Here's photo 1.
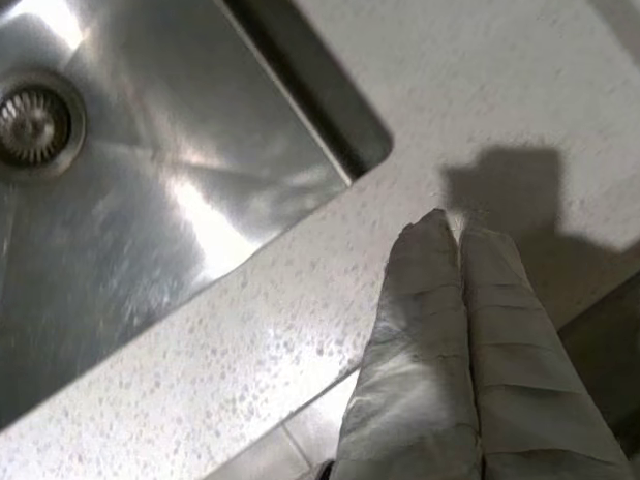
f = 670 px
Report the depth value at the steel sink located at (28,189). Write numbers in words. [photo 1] Sixty-eight centimetres
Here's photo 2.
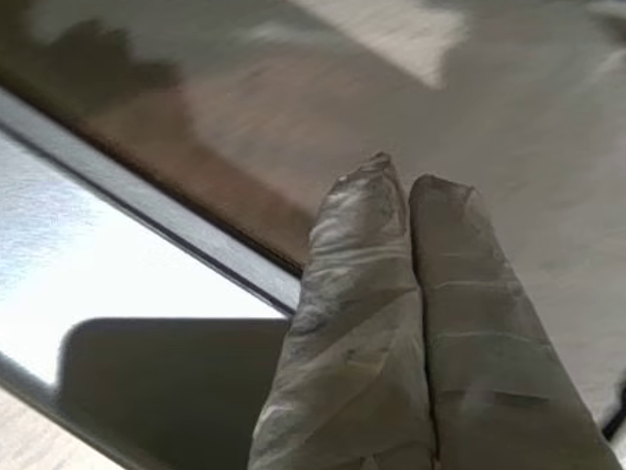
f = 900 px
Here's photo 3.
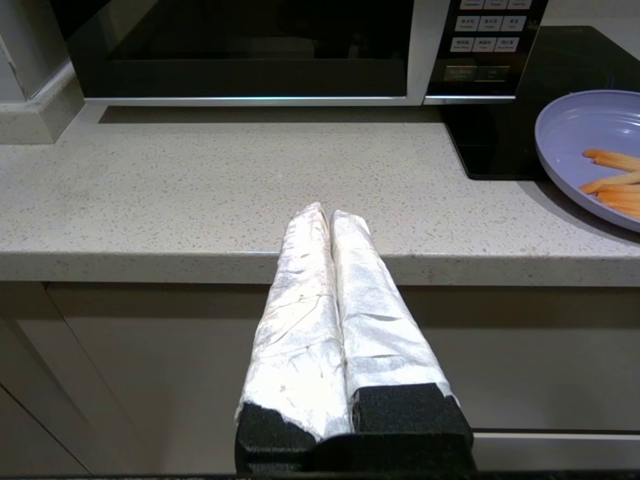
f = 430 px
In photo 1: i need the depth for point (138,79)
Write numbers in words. Sixty-seven centimetres
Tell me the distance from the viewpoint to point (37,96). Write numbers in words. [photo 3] Forty-seven centimetres
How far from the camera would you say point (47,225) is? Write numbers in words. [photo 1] Sixty-seven centimetres
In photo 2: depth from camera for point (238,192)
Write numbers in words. Forty-two centimetres
